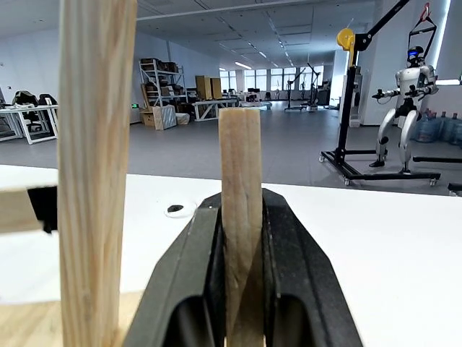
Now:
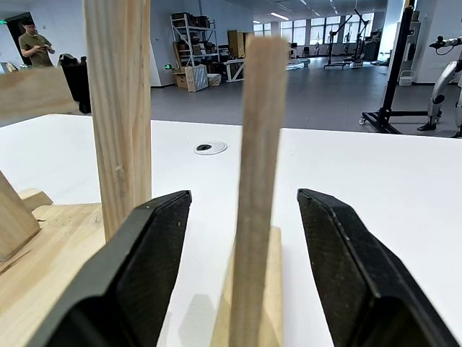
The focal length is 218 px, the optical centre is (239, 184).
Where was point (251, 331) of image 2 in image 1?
out of view
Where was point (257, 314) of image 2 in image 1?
out of view
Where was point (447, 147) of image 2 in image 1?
[402, 205]
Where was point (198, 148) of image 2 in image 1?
[169, 209]
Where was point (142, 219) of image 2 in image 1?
on the gripper
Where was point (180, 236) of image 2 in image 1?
on the gripper
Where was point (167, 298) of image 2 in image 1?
on the gripper
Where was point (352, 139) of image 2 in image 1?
[318, 198]
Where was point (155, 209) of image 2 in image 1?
on the gripper
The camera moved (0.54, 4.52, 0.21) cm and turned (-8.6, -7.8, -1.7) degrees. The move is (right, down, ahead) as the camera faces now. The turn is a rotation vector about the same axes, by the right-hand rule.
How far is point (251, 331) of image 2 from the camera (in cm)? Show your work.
Same point in image 1: out of view, so can't triangulate
Depth by eye ≈ 7.9 cm
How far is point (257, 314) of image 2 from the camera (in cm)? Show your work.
Same point in image 1: out of view, so can't triangulate
Depth by eye ≈ 7.8 cm
